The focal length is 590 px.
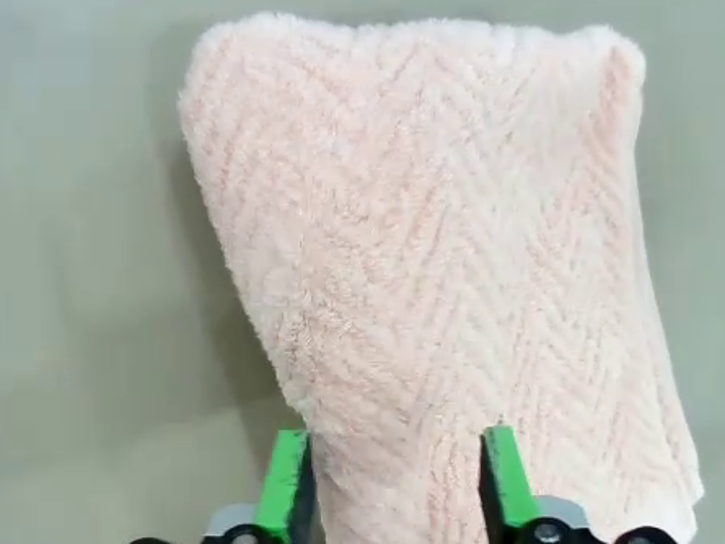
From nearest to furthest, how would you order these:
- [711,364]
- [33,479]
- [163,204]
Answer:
[33,479] < [163,204] < [711,364]

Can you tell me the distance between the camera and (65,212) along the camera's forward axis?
0.178 meters

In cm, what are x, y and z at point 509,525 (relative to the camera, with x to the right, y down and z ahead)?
(2.9, 5.0, 10.8)

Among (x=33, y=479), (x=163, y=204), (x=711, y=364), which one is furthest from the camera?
(x=711, y=364)

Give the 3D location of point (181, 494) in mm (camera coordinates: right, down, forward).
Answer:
(-64, 76, 189)

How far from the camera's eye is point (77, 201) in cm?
18.0

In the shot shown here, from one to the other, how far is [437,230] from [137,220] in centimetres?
10.1

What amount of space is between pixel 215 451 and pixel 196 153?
0.102m

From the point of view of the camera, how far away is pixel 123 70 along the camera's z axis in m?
0.190

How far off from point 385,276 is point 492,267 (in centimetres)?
4.2

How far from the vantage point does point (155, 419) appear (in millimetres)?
188

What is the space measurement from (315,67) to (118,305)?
0.100 meters

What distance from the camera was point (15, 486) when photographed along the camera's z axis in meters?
0.160

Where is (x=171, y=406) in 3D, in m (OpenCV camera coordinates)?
(-0.065, 0.045, 0.191)

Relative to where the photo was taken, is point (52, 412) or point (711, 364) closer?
point (52, 412)

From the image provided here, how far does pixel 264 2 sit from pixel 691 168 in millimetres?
346

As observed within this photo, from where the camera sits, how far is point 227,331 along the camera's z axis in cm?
20.4

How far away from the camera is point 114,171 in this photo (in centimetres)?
18.7

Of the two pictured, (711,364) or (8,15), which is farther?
(711,364)

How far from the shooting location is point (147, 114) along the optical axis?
0.637 ft

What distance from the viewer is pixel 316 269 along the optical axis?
0.183m

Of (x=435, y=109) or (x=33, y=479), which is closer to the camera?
(x=33, y=479)

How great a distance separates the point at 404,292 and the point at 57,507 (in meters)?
0.136
